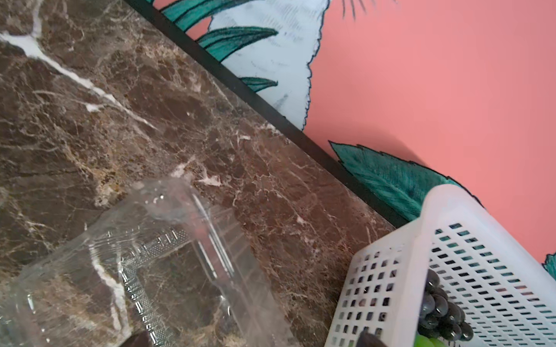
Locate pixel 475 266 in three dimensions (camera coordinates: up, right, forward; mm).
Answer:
(-76, 169, 239)

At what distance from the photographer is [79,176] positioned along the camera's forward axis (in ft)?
0.56

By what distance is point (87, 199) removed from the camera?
0.17 metres

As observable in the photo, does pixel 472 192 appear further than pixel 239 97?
Yes

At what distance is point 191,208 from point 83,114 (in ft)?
0.34

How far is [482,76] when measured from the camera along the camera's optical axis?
222mm

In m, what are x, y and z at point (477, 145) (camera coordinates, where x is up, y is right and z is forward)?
(0.022, 0.181, 0.264)

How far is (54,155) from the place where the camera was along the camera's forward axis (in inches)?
6.58

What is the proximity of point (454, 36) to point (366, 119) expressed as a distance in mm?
91

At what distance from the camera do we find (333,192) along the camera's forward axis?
0.29 metres

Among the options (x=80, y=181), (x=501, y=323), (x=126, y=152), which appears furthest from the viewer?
(x=501, y=323)

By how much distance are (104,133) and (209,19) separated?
145mm

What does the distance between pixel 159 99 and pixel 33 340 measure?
0.592 feet

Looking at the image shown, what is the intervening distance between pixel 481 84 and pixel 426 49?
0.165ft

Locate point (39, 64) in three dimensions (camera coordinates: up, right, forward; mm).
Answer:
(74, -176, 179)

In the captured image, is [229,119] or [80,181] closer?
[80,181]

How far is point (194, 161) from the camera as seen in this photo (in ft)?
0.71

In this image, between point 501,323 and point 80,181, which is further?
point 501,323

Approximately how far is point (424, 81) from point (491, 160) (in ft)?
0.34

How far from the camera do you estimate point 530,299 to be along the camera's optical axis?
0.24 m

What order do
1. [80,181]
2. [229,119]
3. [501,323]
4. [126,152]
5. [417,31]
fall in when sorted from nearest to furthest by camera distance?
[80,181] < [126,152] < [417,31] < [229,119] < [501,323]

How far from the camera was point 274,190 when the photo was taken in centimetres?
25.1

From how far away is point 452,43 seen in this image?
0.697 feet
